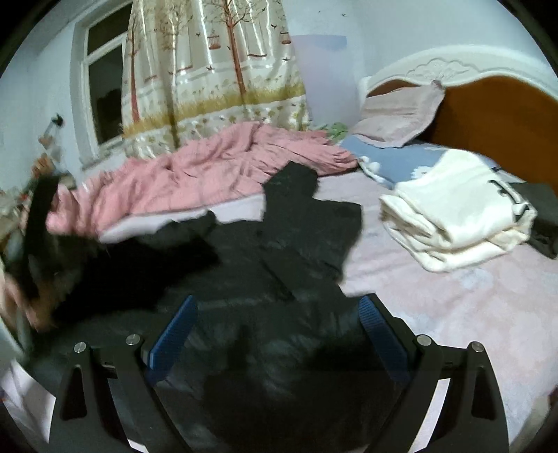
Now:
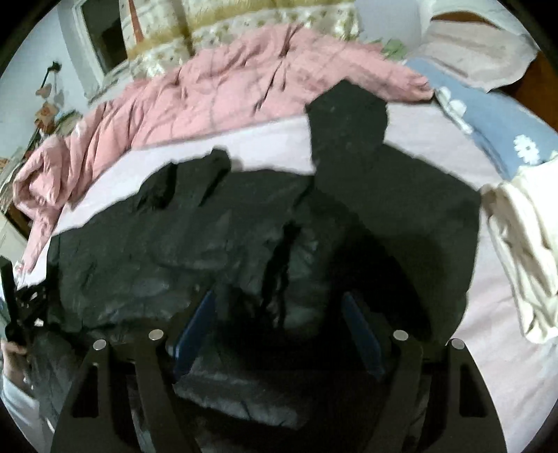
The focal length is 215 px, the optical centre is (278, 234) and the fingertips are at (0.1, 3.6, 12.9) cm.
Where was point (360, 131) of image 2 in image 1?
[295, 190]
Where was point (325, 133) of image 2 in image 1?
[274, 196]
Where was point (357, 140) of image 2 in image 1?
[292, 196]
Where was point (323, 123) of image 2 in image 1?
[272, 191]
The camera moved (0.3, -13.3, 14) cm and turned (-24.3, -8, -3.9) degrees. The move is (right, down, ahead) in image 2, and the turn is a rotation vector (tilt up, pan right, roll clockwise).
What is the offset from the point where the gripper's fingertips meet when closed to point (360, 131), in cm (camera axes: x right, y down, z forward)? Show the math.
In image 1: (295, 190)
Lens distortion: too large to triangulate
Estimated depth ~ 24.8 cm
Right of the camera ~ 10.9 cm
Down from the camera ~ -13.8 cm
From the fingertips = (right, down, depth) - fingertips = (10.9, -13.8, 24.8) - (0.1, 3.6, 12.9) = (10.8, -17.4, 11.9) cm
If I closed now, would that point be between the fingertips? no
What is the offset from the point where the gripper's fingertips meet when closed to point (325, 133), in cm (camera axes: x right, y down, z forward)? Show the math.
In image 1: (274, 196)
Lens distortion: too large to triangulate
Estimated depth ~ 26.4 cm
Right of the camera ~ 6.4 cm
Down from the camera ~ -13.8 cm
From the fingertips = (right, down, depth) - fingertips = (6.4, -13.8, 26.4) - (0.1, 3.6, 12.9) = (6.3, -17.4, 13.5) cm
If I closed now, would that point be between the fingertips? no
